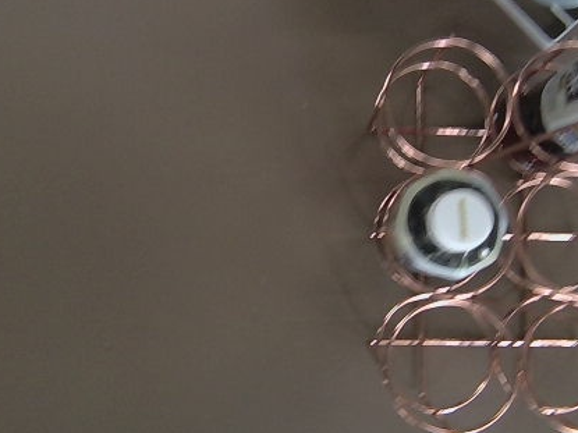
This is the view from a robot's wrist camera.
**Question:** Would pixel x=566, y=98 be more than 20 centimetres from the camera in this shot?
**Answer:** Yes

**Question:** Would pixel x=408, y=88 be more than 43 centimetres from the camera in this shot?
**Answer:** Yes

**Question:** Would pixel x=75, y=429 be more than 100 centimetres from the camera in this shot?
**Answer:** No

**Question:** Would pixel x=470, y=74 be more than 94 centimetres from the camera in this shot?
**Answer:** No

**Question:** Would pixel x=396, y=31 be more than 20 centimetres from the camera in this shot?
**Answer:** Yes

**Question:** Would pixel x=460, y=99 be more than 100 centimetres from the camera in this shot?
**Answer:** No

